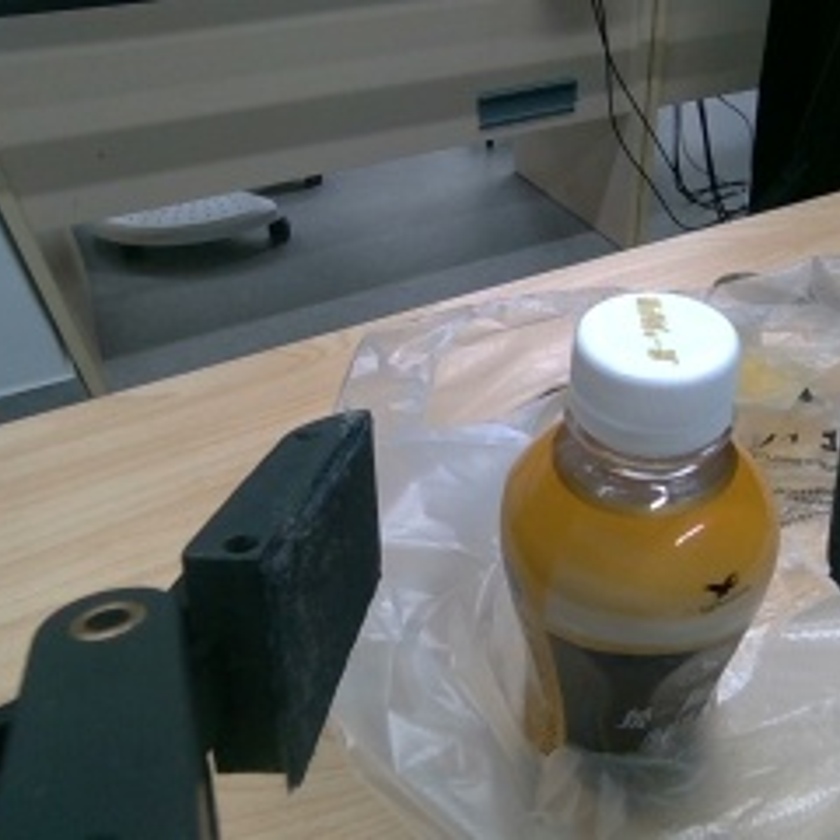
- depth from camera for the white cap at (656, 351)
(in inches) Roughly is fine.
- 5 inches.
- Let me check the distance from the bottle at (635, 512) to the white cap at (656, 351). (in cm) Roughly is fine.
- 3 centimeters.
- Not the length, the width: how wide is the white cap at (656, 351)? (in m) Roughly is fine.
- 0.03 meters.
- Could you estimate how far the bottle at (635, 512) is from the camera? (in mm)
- 141 millimeters.
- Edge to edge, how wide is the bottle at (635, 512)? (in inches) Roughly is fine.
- 2 inches.
